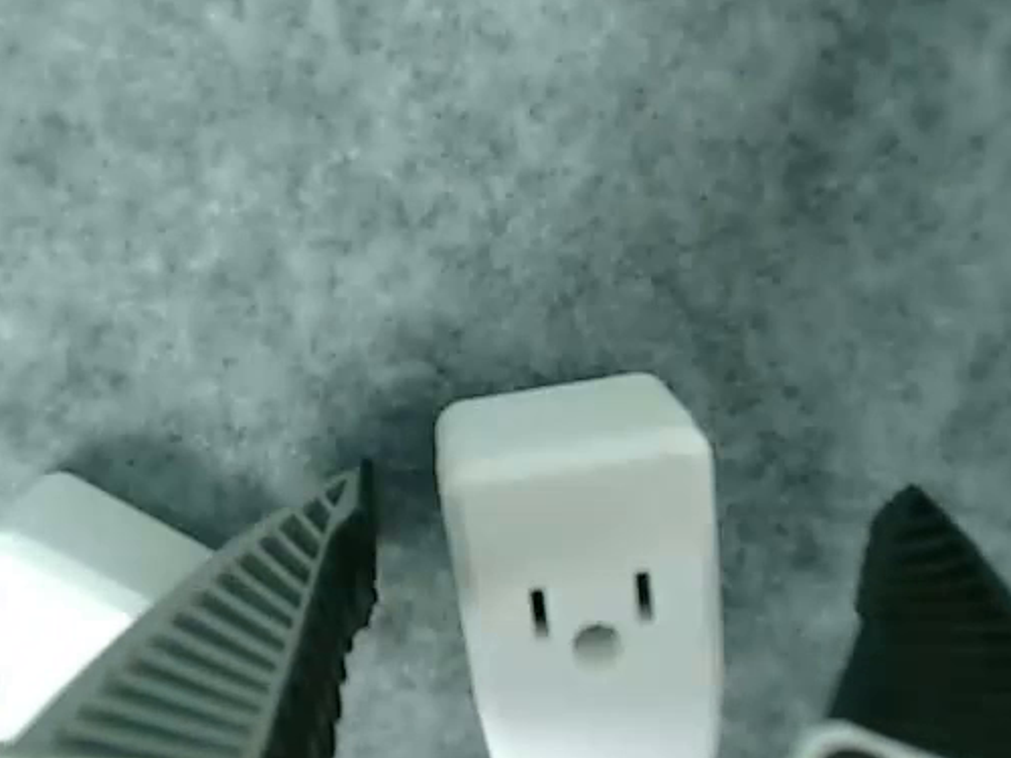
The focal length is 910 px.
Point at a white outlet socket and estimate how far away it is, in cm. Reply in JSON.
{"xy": [581, 591], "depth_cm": 11.5}
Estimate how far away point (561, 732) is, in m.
0.123
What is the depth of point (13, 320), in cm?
12.1
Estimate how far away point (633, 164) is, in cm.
11.7
